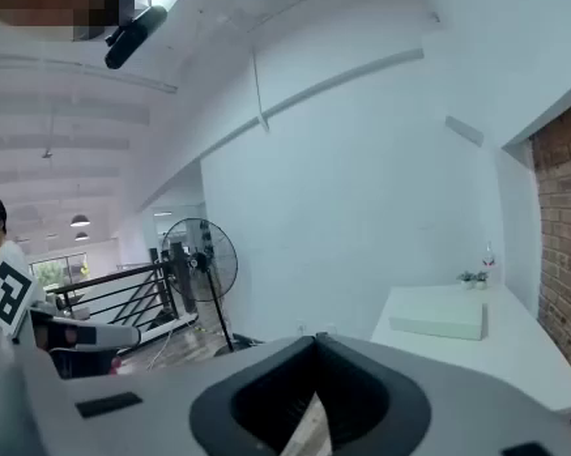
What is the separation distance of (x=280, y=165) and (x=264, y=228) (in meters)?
0.508

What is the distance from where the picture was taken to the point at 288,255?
1.484m

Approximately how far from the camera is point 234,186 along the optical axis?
1.782 m

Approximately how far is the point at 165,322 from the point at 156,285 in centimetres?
69.6

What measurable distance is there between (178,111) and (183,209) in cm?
182.9

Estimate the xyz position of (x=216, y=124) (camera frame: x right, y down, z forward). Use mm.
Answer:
(-695, -1012, 1812)

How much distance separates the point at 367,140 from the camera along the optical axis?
1.069 metres

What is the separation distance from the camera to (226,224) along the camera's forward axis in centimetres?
188.9

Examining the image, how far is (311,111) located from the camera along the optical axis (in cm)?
127.0

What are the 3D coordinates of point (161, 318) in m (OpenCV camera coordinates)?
(-2.194, 1.523, 3.006)

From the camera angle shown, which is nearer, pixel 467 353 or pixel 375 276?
pixel 467 353

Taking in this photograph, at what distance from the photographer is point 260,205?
160.6 cm

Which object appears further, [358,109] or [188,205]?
[188,205]

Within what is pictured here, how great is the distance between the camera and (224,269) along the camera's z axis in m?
1.987

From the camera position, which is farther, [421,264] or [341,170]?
[341,170]

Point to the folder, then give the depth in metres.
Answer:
(437, 323), 0.481 metres

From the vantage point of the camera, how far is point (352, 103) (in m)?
1.099

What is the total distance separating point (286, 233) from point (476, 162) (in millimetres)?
1281
